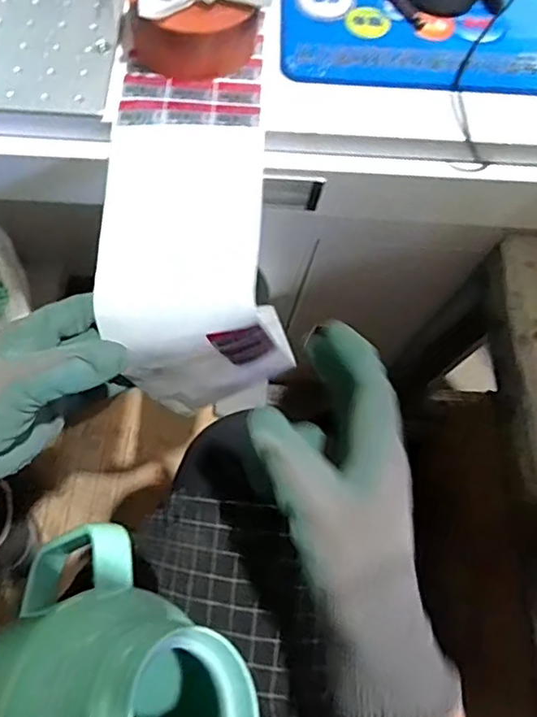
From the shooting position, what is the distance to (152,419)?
86.8 cm

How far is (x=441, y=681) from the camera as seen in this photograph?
0.937 ft

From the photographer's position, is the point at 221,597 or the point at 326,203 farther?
the point at 326,203

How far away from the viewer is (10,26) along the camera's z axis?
0.40 meters

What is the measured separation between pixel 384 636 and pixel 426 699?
0.100ft

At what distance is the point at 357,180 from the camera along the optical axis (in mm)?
440

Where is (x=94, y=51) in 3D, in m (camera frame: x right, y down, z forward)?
(-0.132, -0.234, 0.404)

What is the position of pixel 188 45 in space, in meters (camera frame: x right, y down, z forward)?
(-0.058, -0.228, 0.394)

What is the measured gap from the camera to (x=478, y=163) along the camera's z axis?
0.44 meters

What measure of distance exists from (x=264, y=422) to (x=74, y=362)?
4.51 inches

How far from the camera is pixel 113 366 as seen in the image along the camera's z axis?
326 millimetres

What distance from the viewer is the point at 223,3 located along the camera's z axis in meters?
0.38

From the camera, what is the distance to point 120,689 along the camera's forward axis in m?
0.25

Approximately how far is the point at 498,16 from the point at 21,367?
458mm

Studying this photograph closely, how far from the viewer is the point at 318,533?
0.926ft

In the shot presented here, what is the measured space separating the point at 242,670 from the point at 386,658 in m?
0.07

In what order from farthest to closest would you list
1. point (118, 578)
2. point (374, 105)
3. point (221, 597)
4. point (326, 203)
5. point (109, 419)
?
point (109, 419), point (326, 203), point (374, 105), point (221, 597), point (118, 578)

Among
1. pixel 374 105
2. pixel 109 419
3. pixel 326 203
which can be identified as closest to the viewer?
pixel 374 105

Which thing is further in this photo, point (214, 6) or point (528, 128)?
point (528, 128)

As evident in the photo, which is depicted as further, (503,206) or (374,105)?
(503,206)

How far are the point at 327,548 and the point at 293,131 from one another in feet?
0.91

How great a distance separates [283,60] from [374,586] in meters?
0.37

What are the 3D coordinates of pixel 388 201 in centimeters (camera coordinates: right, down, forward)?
(9.8, -13.1, 47.0)
